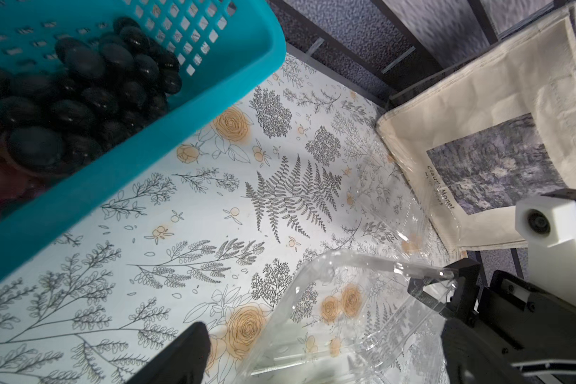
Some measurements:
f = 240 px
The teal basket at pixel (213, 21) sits 0.22 metres from the gripper's fingertips.
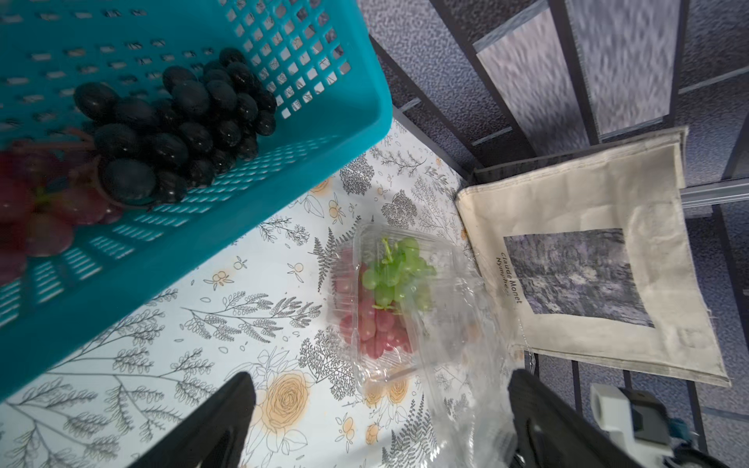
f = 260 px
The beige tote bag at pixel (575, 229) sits 0.40 metres from the gripper's fingertips.
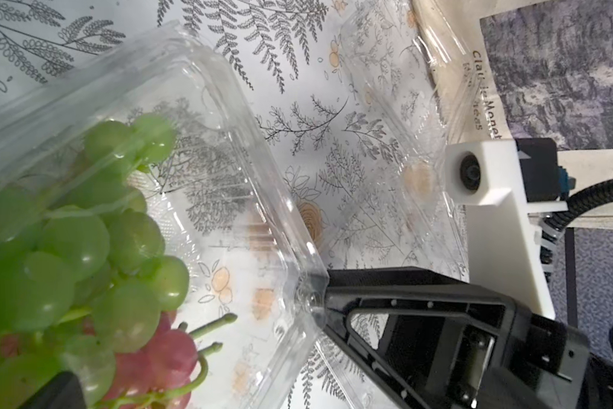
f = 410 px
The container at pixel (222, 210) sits 0.14 metres from the gripper's fingertips.
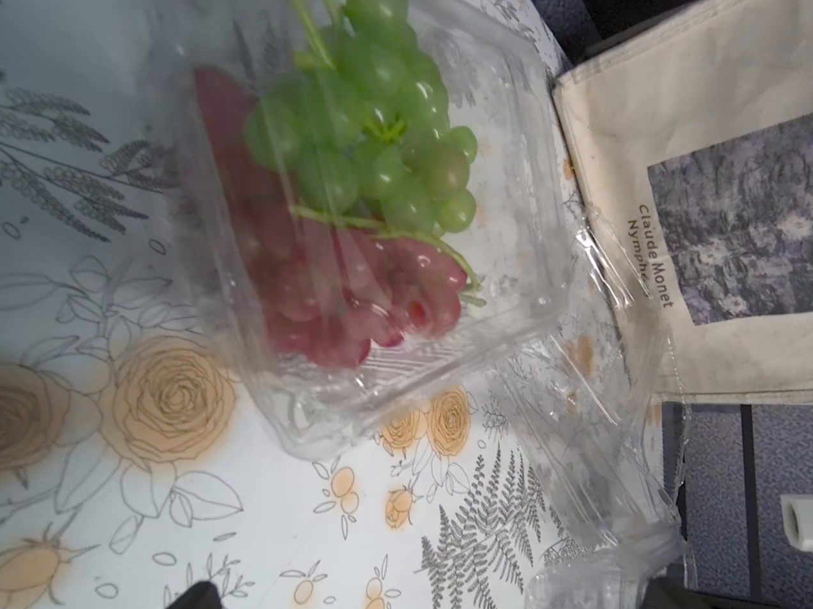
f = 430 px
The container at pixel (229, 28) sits 0.19 metres from the gripper's fingertips.
